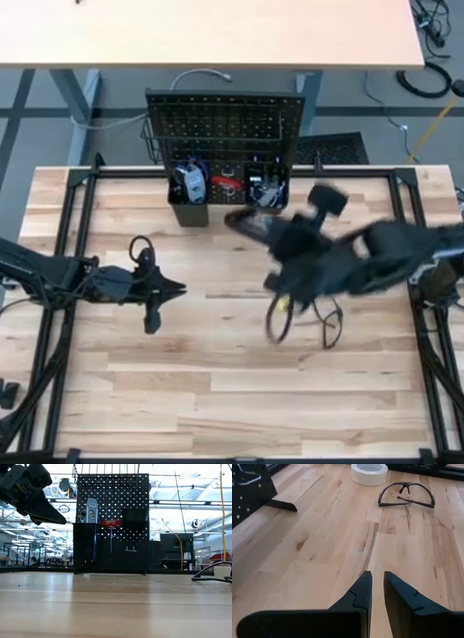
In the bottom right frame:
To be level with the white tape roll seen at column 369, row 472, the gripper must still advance 411 millimeters.
